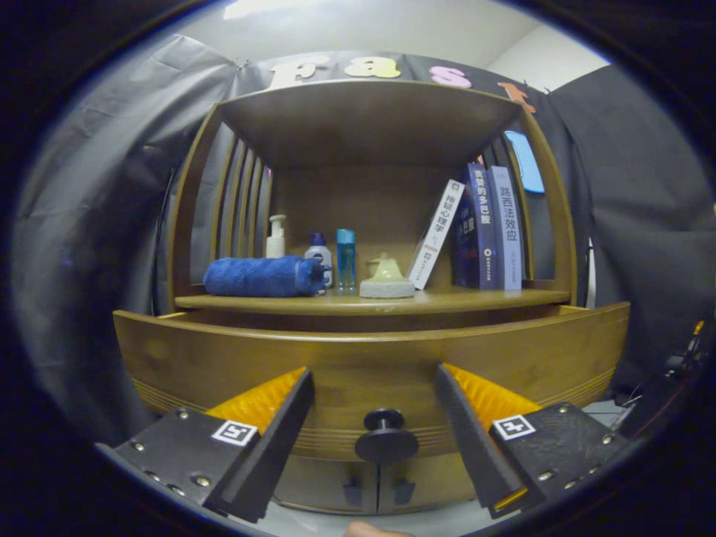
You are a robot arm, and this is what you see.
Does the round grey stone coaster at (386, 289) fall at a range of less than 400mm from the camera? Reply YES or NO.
YES
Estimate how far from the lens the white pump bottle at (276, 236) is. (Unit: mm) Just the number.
530
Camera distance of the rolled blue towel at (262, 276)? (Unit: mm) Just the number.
315
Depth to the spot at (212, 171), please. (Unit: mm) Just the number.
641
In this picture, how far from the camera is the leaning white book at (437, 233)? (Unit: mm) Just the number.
433
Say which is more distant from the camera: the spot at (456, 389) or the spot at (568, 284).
spot at (568, 284)
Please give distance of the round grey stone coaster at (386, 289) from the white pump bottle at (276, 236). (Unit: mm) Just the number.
332
